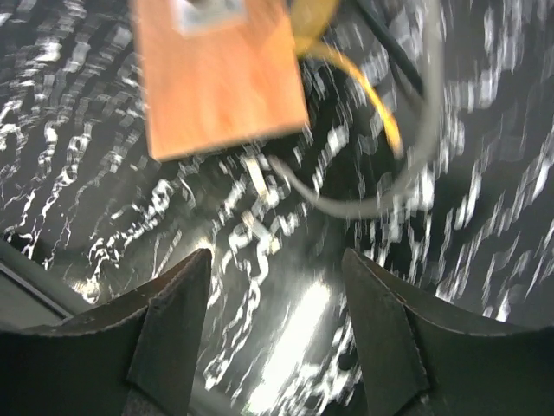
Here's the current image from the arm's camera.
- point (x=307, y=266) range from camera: 42.9 centimetres
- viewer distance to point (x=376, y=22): 45.1 centimetres
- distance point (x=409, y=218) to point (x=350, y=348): 17.3 centimetres
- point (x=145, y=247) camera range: 47.2 centimetres
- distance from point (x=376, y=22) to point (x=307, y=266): 33.6 centimetres
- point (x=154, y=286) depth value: 10.1 centimetres
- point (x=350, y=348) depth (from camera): 40.8 centimetres
